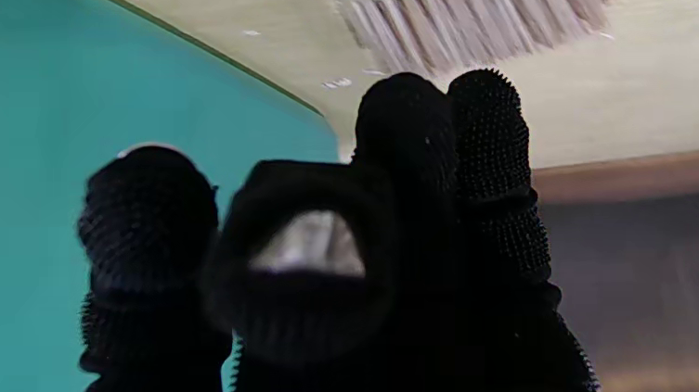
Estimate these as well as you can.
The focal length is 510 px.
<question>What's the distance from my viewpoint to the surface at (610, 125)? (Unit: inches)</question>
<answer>13.4</answer>
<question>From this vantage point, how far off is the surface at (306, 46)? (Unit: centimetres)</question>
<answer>21.8</answer>
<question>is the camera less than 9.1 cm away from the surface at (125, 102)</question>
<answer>no</answer>
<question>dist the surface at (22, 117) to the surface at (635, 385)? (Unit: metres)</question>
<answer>0.463</answer>
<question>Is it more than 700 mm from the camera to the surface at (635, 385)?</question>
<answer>no</answer>
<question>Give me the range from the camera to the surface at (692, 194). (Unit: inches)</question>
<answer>17.3</answer>
